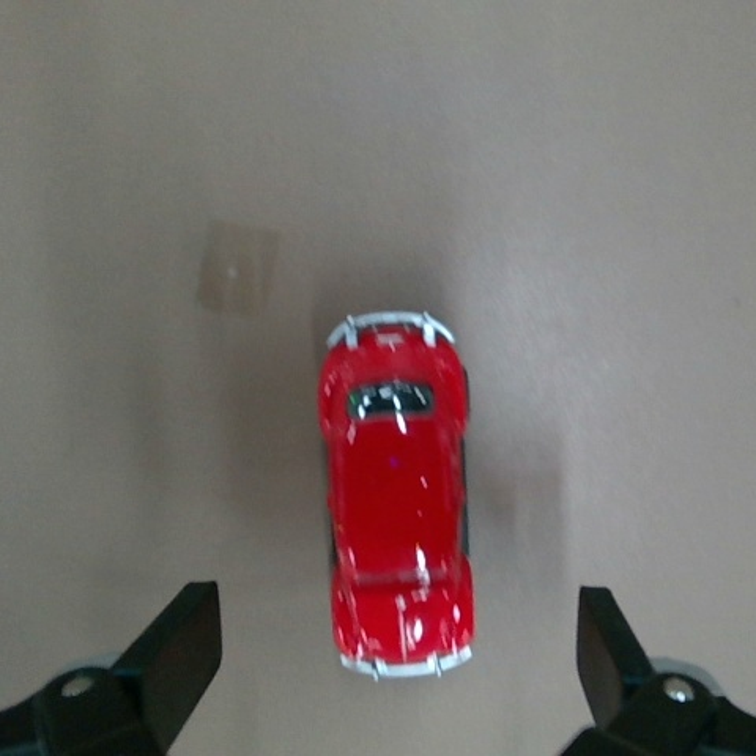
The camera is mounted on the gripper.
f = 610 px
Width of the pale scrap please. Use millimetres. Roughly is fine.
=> Looks like 23 millimetres.
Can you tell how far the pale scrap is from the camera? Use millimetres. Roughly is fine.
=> Close to 195 millimetres.
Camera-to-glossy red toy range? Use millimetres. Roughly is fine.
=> Roughly 173 millimetres.
